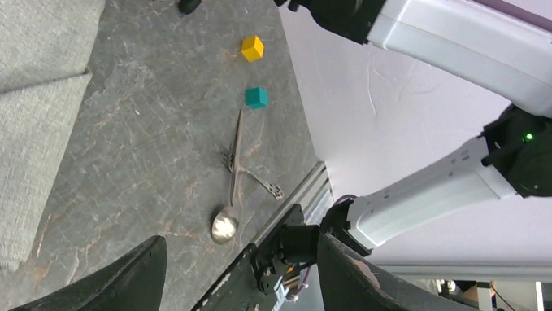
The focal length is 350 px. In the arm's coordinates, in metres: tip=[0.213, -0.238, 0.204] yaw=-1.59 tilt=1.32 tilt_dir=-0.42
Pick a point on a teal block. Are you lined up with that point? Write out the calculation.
Teal block: pixel (257, 94)
Going straight down, the gripper lands at: (19, 255)
Error right in the image ≈ 0.303 m
Error up in the image ≈ 0.258 m
Image right, in the arm's axes = (cos(yaw), sin(yaw)) = (cos(-1.59), sin(-1.59)) = (-0.019, -1.000)
Image up, in the arm's axes = (-sin(yaw), cos(yaw)) = (1.000, -0.019)
Move = error right * image right + error up * image up = 0.303 * (-0.019, -1.000) + 0.258 * (1.000, -0.019) = (0.252, -0.308) m
New position = tip + move = (0.213, -0.238) + (0.252, -0.308) = (0.465, -0.546) m
Distance to move = sqrt(0.252^2 + (-0.308)^2) = 0.398 m
Lined up (within 0.02 m)? 0.398 >= 0.02, so no
